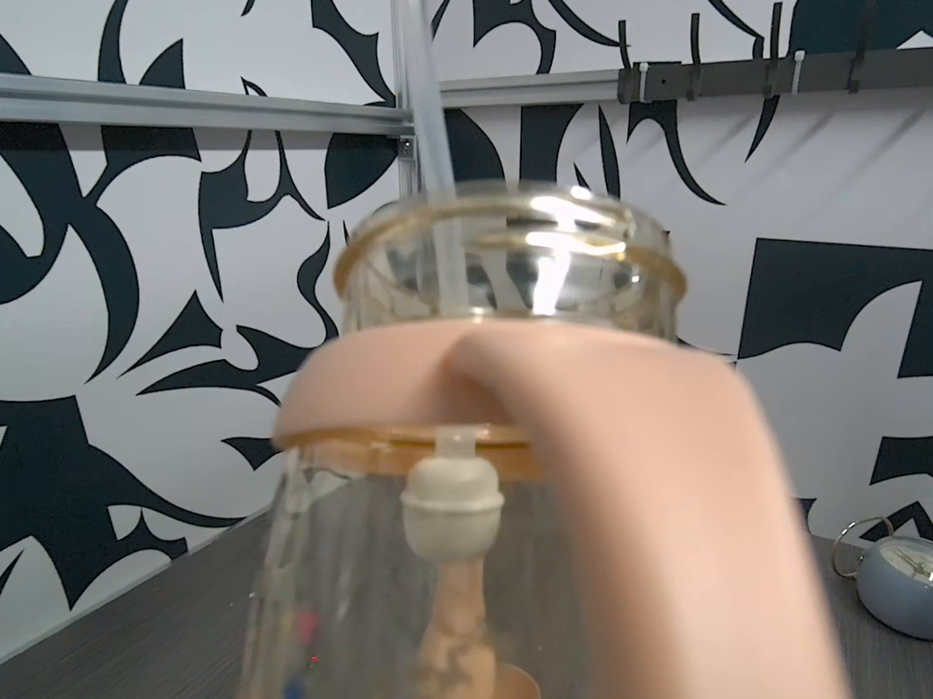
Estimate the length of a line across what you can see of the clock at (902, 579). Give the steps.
Actual span ≈ 8.6 cm
Endpoints: (882, 621), (923, 538)
Span in pixels = √((923 - 882)² + (621 - 538)²) = 93 px
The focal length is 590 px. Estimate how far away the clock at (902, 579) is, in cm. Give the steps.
Depth = focal length · actual span / span in pixels = 590 · 8.6 / 93 = 54.6 cm
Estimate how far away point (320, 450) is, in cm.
7.0
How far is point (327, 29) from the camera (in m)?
0.697
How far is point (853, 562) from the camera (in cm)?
61.8
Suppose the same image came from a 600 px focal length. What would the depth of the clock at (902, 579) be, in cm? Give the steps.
Depth = focal length · actual span / span in pixels = 600 · 8.6 / 93 = 55.5 cm
